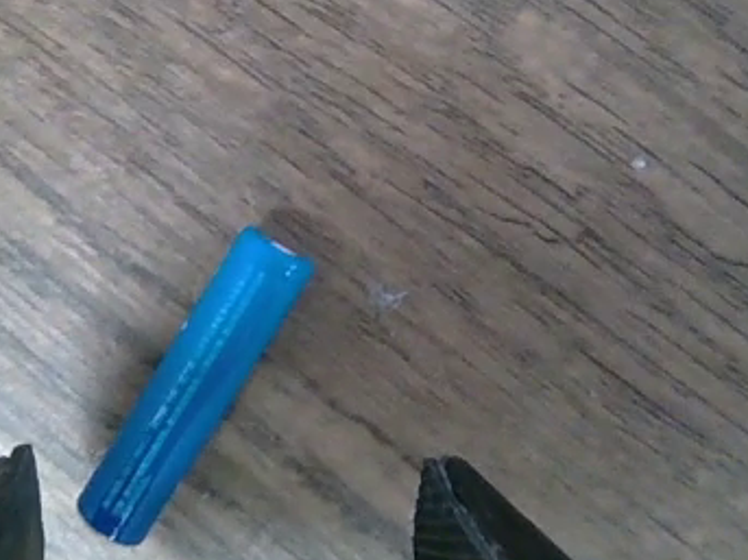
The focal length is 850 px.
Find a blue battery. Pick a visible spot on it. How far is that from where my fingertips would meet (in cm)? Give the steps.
Where the fingertips would meet: pixel (262, 511), depth ≈ 9.5 cm
Blue battery: pixel (260, 280), depth ≈ 10.4 cm
Ahead = object depth − fingertip depth = 10.4 − 9.5 = 0.9 cm
Right of the fingertips ≈ 0.0 cm
Down from the fingertips ≈ -2.5 cm
Straight-line distance = √(ahead² + right² + down²) = √(0.9² + 0.0² + (-2.5)²) = 2.7 cm
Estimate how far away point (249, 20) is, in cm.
11.1
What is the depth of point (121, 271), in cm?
11.4
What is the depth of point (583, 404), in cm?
11.0
